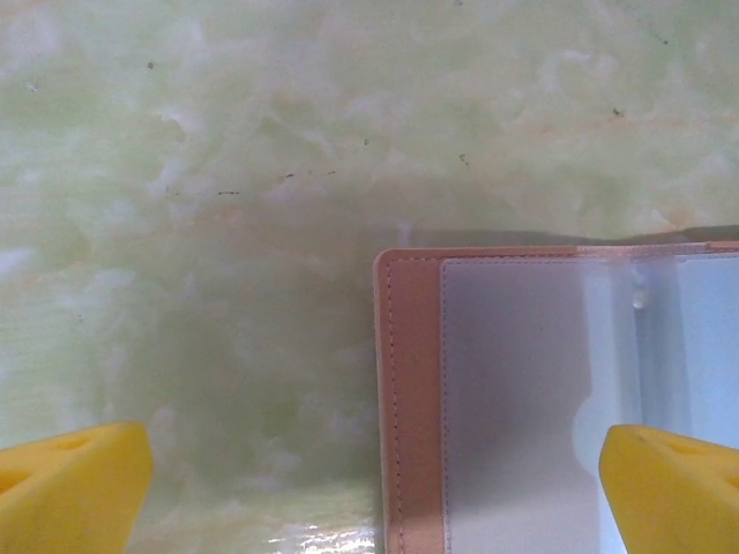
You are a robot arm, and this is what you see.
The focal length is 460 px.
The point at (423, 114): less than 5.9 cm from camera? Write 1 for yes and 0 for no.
0
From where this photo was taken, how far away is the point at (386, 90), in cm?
13.1 cm.
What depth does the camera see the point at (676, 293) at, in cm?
13.9 cm.
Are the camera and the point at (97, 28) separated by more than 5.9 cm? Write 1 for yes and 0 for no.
1
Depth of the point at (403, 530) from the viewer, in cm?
12.4 cm.
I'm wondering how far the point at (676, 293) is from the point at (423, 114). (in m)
0.095 m.
